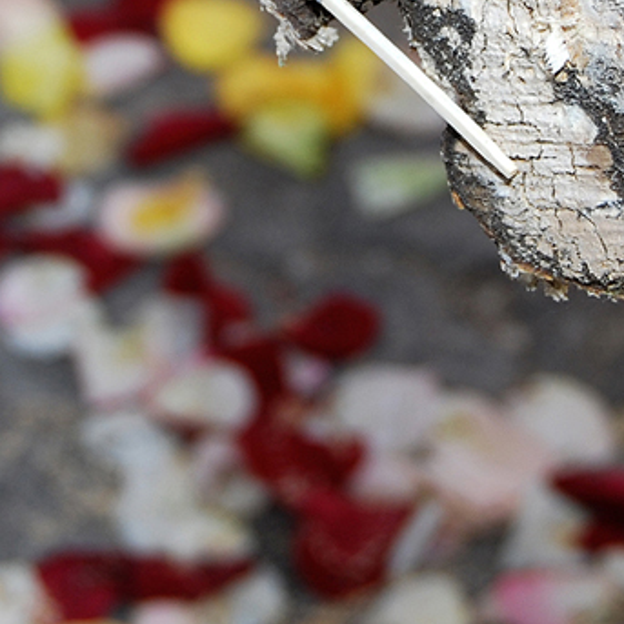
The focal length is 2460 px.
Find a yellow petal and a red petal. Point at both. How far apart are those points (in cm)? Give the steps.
Yellow petal: at (288, 88), depth ≈ 72.1 cm
Red petal: at (128, 581), depth ≈ 59.6 cm
Difference across the image ≈ 11.6 cm
Depth difference = 72.1 - 59.6 = 12.5 cm
Total distance = sqrt(difference across the image^2 + depth difference^2) = sqrt(11.6^2 + 12.5^2) = 17.1 cm
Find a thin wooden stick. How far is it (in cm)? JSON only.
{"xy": [408, 71], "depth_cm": 38.8}
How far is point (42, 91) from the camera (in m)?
0.71
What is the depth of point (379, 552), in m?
0.60
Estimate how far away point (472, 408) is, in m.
0.64
